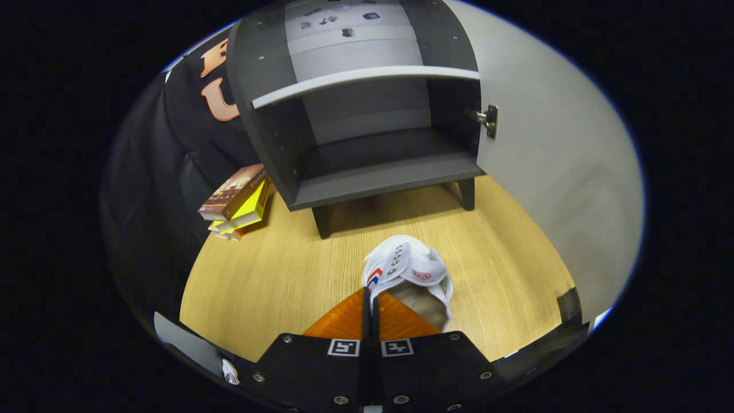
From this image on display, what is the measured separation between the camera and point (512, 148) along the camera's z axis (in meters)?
0.179

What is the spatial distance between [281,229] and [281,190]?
0.692ft

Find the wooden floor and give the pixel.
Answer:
(275, 275)

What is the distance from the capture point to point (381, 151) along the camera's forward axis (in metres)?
0.406

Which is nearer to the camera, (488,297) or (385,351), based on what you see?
(385,351)

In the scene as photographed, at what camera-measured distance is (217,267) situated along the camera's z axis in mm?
373

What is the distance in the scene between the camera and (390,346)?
64mm

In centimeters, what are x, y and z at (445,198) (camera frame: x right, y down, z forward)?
(17.9, -4.4, 43.5)

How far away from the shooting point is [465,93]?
23.3cm

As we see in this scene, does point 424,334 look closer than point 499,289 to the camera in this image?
Yes

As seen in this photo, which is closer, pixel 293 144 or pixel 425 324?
pixel 425 324

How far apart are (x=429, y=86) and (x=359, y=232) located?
474 millimetres

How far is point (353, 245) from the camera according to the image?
0.370 meters

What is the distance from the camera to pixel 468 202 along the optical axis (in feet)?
1.228

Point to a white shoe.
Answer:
(408, 268)

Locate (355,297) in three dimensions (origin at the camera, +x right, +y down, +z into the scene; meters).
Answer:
(-0.012, 0.072, 0.128)

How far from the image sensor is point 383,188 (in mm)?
303

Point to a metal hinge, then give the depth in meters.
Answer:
(488,119), 0.196 meters

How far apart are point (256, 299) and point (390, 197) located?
1.365 feet

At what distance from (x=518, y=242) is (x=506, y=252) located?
0.148 ft

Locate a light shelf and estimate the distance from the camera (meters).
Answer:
[362, 74], 0.165 meters

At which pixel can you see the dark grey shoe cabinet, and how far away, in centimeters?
(367,132), 49.5 centimeters
